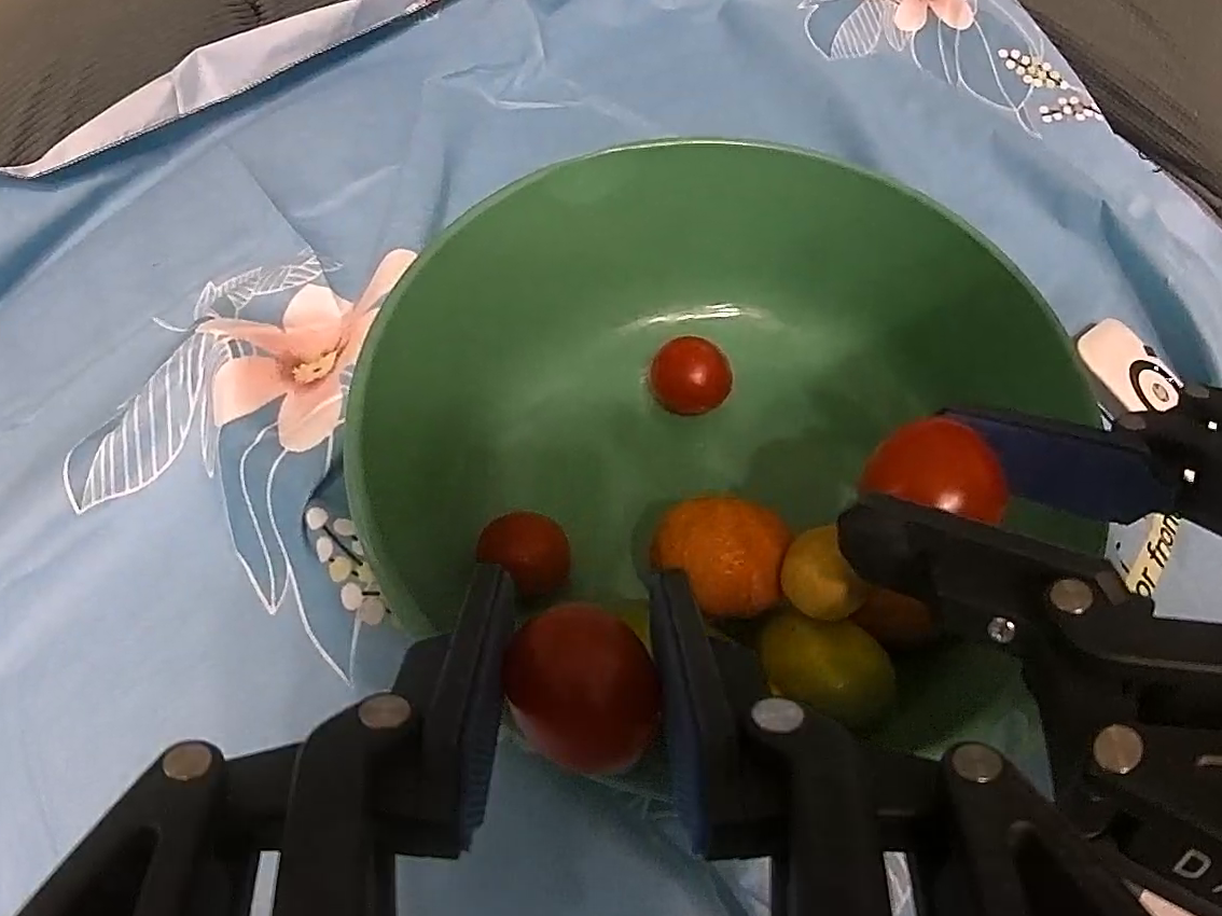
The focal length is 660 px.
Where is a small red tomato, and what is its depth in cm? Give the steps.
Position in the image: (691, 376)
Opposite edges: (648, 376), (733, 376)
Size in the image = 733 - 648 = 85 px
Real size ≈ 3.1 cm
Depth = focal length × real size / size in the image = 660 × 3.1 / 85 = 24.1 cm
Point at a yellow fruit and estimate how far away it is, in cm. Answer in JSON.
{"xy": [820, 572], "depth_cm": 15.8}
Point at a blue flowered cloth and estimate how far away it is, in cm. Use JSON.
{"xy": [50, 473], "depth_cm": 20.8}
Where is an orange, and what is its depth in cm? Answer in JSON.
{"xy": [720, 556], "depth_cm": 17.1}
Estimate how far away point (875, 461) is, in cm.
12.2
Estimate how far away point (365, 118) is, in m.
0.383
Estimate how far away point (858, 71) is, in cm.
43.2
